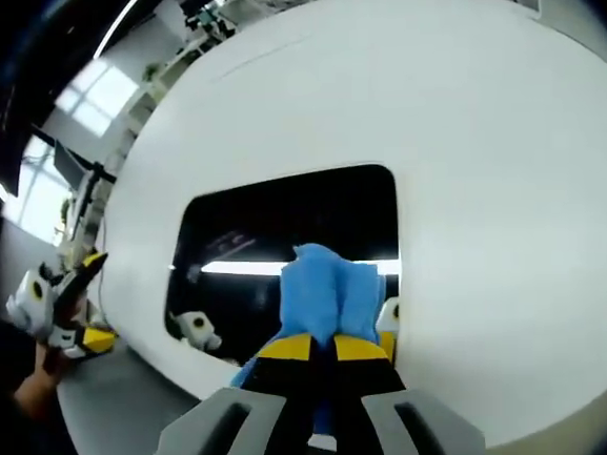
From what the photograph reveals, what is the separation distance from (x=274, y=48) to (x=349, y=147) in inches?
15.58

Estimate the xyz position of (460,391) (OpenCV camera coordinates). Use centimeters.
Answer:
(9.6, 10.1, 8.2)

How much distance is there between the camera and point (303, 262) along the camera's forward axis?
0.120m

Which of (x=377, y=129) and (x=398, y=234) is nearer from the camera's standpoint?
(x=398, y=234)

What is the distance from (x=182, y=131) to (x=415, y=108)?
0.420 m

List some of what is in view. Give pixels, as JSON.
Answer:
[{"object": "fragile mirror", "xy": [279, 236]}]

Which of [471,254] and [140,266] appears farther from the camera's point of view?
[140,266]

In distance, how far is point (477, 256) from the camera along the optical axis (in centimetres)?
10.9

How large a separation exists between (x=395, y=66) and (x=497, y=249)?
0.232 metres

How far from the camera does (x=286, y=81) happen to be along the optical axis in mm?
274

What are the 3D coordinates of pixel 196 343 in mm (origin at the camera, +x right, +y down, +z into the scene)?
(-102, 107, 170)

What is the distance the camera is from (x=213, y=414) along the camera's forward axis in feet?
0.140

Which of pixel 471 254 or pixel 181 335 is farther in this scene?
pixel 181 335

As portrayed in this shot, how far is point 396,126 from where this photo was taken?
6.65 inches

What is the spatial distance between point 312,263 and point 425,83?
221 millimetres

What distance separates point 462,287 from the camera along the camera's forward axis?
0.108m

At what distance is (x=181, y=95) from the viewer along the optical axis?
0.554 metres

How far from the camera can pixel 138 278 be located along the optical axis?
26.6cm
